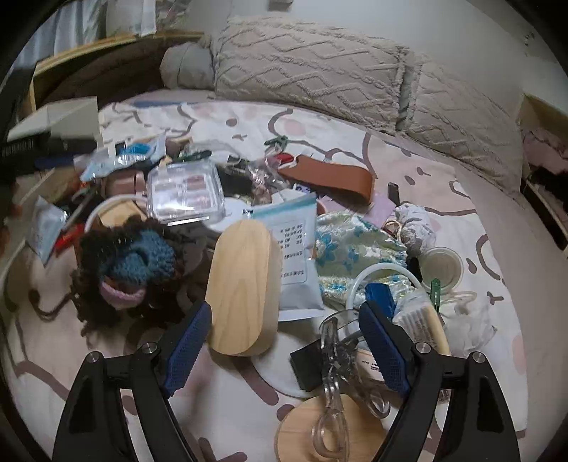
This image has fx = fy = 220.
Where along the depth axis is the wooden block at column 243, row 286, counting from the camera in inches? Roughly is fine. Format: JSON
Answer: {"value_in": 5}
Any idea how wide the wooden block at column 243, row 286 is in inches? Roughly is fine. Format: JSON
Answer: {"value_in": 2}
